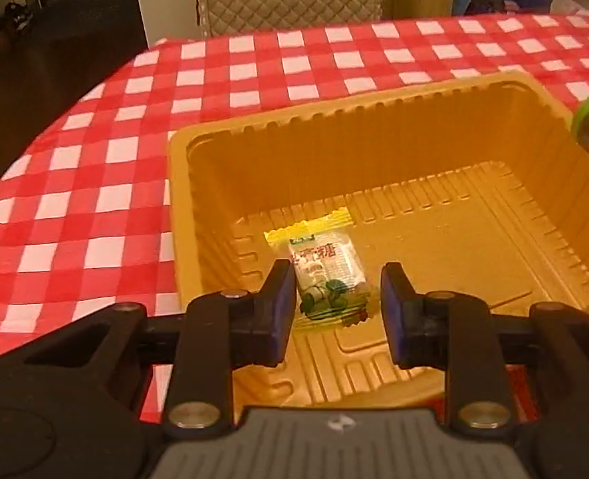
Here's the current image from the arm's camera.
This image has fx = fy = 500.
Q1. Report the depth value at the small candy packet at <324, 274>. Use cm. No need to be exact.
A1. 16cm.

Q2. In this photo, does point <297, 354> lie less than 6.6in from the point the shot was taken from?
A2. No.

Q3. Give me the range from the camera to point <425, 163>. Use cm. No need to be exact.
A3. 36cm.

